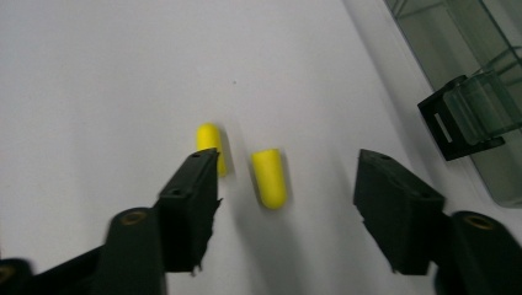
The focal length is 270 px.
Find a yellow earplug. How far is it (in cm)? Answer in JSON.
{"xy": [267, 164], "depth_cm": 11.2}
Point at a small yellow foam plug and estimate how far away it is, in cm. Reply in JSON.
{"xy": [207, 134], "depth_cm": 11.9}
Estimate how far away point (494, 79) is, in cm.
8.4
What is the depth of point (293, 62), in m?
0.132
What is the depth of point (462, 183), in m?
0.111
